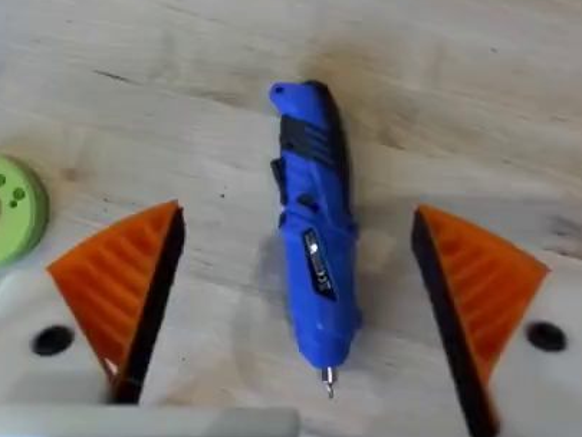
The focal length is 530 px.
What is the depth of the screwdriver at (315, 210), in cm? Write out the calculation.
Actual span ≈ 20.1 cm
Edges: (300, 82), (334, 369)
Span in the image = √((334 - 300)² + (369 - 82)²) = 289 px
Distance = focal length · actual span / span in the image = 530 · 20.1 / 289 = 36.9 cm
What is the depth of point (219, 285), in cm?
40.5
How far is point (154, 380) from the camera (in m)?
0.406
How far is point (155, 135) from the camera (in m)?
0.415
